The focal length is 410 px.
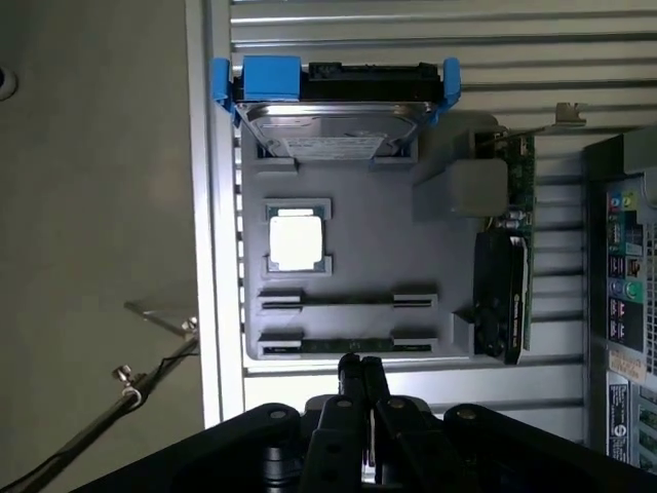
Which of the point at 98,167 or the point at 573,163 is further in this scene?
the point at 98,167

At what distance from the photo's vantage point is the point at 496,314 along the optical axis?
0.286 m

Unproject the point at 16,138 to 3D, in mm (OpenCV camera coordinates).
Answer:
(-916, -332, 1176)

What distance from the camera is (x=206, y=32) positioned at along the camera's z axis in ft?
1.129

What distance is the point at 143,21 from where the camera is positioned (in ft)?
3.811

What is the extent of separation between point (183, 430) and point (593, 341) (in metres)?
1.186

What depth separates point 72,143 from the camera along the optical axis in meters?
1.175

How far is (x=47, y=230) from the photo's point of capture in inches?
46.56

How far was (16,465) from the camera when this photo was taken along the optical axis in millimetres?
1224

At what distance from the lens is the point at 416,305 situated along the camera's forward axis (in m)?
0.320

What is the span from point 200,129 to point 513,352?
29.9 centimetres

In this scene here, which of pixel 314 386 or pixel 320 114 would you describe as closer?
pixel 320 114

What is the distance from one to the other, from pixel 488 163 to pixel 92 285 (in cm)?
125.8

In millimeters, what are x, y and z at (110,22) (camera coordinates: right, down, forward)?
(-634, -667, 1163)

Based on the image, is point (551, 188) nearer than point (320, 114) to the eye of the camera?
No

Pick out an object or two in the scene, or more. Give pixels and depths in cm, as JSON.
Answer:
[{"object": "upright green card", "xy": [510, 258], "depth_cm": 27.0}, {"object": "grey holder tray", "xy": [360, 248], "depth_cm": 33.9}, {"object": "silver processor chip", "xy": [296, 242], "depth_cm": 32.6}]

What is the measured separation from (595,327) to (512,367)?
7.5 cm

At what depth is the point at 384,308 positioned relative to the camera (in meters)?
0.340
